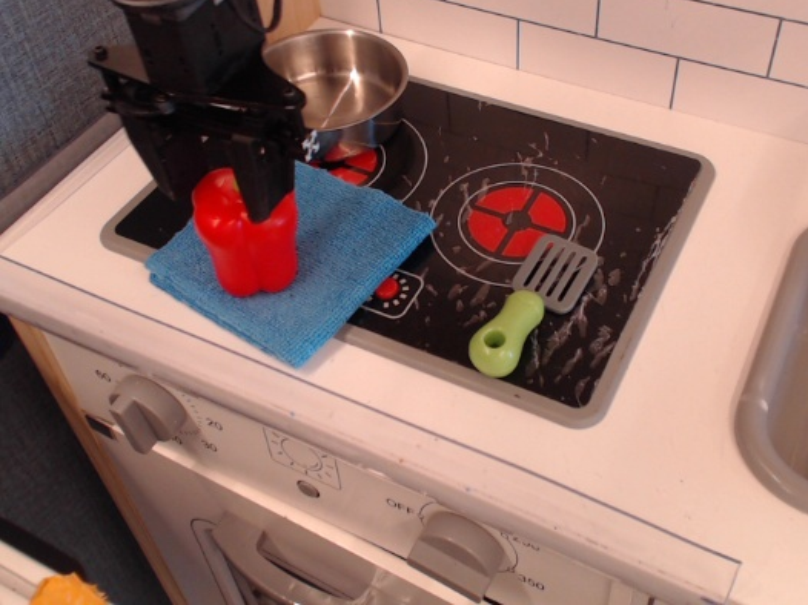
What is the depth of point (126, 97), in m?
0.39
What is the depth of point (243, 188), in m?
0.39
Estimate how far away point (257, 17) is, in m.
0.39
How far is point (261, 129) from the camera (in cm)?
37.1
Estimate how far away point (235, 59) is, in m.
0.38
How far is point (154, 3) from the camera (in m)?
0.33
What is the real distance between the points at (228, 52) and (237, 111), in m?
0.03
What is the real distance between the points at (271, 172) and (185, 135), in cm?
4.8
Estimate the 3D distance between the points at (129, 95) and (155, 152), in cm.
2.6
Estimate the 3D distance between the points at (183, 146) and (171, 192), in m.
0.02
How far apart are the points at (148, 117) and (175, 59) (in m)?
0.04
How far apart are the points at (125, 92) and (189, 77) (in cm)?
4.9
